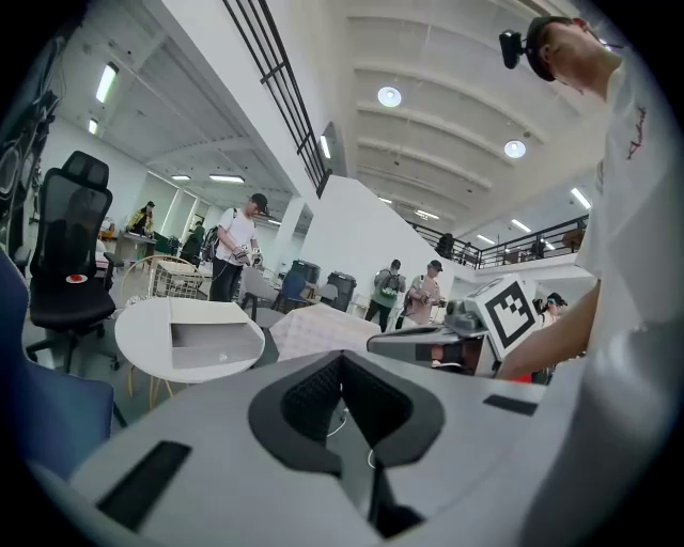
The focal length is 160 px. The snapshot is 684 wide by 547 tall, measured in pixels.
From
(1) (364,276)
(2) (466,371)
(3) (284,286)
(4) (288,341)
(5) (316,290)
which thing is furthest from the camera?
(1) (364,276)

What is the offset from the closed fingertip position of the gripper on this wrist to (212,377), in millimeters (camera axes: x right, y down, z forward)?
(-304, 190, 165)

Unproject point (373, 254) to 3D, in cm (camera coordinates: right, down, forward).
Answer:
(77.7, -42.3, 376.5)

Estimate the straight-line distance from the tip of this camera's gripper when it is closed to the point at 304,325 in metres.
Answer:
0.954

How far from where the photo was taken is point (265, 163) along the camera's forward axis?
2.734 metres

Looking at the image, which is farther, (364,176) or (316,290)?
(364,176)

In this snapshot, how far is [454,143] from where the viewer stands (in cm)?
367.4

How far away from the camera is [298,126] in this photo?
7.787 feet

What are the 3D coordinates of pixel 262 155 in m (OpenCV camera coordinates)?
(-1.454, -2.185, 2.447)

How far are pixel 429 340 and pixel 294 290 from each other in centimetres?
276.6

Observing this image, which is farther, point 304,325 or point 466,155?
point 466,155

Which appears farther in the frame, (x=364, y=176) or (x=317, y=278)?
(x=364, y=176)

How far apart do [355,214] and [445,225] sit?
6320mm

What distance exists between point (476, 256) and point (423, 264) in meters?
3.568

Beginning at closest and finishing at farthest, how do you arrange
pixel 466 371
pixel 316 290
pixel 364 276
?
pixel 466 371 < pixel 316 290 < pixel 364 276

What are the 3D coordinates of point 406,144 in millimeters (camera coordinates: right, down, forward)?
(2280, -4430, 4502)

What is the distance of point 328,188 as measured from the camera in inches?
163.30

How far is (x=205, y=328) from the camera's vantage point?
14.75 inches

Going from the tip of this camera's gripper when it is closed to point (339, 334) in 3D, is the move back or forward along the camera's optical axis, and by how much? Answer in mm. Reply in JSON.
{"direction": "forward", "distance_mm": 847}

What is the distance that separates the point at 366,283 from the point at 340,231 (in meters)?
1.427

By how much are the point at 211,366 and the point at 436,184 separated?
781.3cm

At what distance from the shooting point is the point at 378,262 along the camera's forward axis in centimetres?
373.0

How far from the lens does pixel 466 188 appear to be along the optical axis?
197.43 inches

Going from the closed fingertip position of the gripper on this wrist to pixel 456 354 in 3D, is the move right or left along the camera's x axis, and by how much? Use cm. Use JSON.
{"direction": "right", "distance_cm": 10.8}

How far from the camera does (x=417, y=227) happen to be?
18.918 feet

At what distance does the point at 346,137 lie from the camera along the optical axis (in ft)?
13.900

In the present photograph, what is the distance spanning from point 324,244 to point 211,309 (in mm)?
3559
